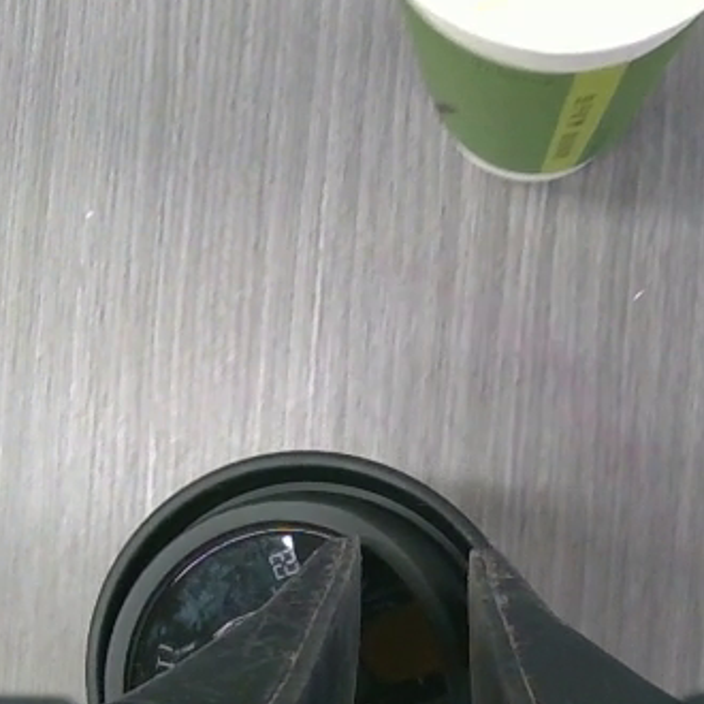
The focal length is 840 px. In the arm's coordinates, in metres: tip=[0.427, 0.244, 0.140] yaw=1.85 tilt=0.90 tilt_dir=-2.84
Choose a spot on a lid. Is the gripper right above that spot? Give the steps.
Lid: pixel (585, 11)
Spot straight below the gripper: (410, 570)
Gap right in the image ~ 0.033 m
Gap up in the image ~ 0.110 m
Image right, in the arm's axes = (cos(yaw), sin(yaw)) = (cos(1.85), sin(1.85)) = (-0.276, 0.961)
Image up, in the arm's axes = (-sin(yaw), cos(yaw)) = (-0.961, -0.276)
Move = gap right * image right + gap up * image up = 0.033 * (-0.276, 0.961) + 0.110 * (-0.961, -0.276) = (-0.115, 0.001) m
Target = tip + move = (0.427, 0.244) + (-0.115, 0.001) = (0.312, 0.245) m
Length of the move = sqrt((-0.115)**2 + 0.001**2) = 0.115 m
Lined up (within 0.02 m)? 0.115 >= 0.02, so no
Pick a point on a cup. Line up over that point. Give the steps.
Cup: pixel (542, 54)
Spot straight below the gripper: (410, 570)
Gap right in the image ~ 0.025 m
Gap up in the image ~ 0.102 m
Image right, in the arm's axes = (cos(yaw), sin(yaw)) = (cos(1.85), sin(1.85)) = (-0.276, 0.961)
Image up, in the arm's axes = (-sin(yaw), cos(yaw)) = (-0.961, -0.276)
Move = gap right * image right + gap up * image up = 0.025 * (-0.276, 0.961) + 0.102 * (-0.961, -0.276) = (-0.105, -0.004) m
Target = tip + move = (0.427, 0.244) + (-0.105, -0.004) = (0.322, 0.240) m
Length of the move = sqrt((-0.105)**2 + (-0.004)**2) = 0.105 m
Lined up before moving (within 0.02 m)? 0.105 >= 0.02, so no
